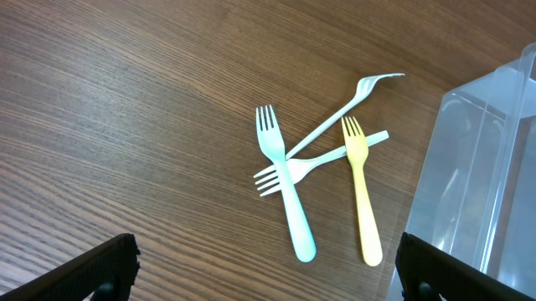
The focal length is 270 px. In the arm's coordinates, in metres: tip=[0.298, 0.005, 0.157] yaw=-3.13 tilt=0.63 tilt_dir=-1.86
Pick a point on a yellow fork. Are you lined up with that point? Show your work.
Yellow fork: pixel (354, 136)
Going straight down, the gripper lands at: (229, 210)
Offset right in the image ≈ 0.130 m
Offset up in the image ≈ 0.076 m
Image right, in the arm's axes = (cos(yaw), sin(yaw)) = (cos(-3.13), sin(-3.13)) = (-1.000, -0.012)
Image up, in the arm's axes = (-sin(yaw), cos(yaw)) = (0.012, -1.000)
Move = offset right × image right + offset up × image up = 0.130 × (-1.000, -0.012) + 0.076 × (0.012, -1.000) = (-0.129, -0.078) m
Target = tip + move = (0.298, 0.005) + (-0.129, -0.078) = (0.169, -0.073) m
Length of the move = √((-0.129)² + (-0.078)²) = 0.151 m
Lined up (within 0.02 m)? 0.151 ≥ 0.02, so no
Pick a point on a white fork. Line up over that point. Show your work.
White fork: pixel (300, 165)
Going straight down, the gripper lands at: (229, 210)
Offset right in the image ≈ 0.069 m
Offset up in the image ≈ 0.043 m
Image right, in the arm's axes = (cos(yaw), sin(yaw)) = (cos(-3.13), sin(-3.13)) = (-1.000, -0.012)
Image up, in the arm's axes = (-sin(yaw), cos(yaw)) = (0.012, -1.000)
Move = offset right × image right + offset up × image up = 0.069 × (-1.000, -0.012) + 0.043 × (0.012, -1.000) = (-0.068, -0.044) m
Target = tip + move = (0.298, 0.005) + (-0.068, -0.044) = (0.230, -0.039) m
Length of the move = √((-0.068)² + (-0.044)²) = 0.081 m
Lined up to begin with (within 0.02 m)? 0.081 ≥ 0.02, so no
